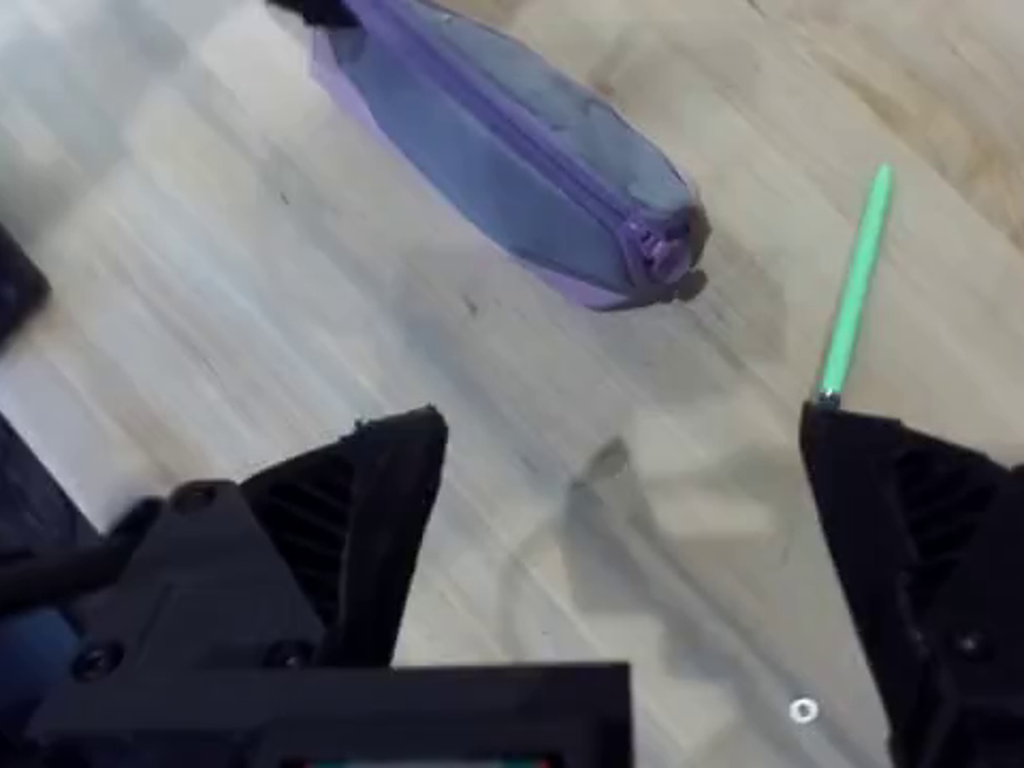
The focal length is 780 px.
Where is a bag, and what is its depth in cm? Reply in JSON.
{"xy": [506, 137], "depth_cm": 31.1}
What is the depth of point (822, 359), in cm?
38.0
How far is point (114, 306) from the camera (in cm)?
43.5
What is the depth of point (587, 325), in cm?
39.7
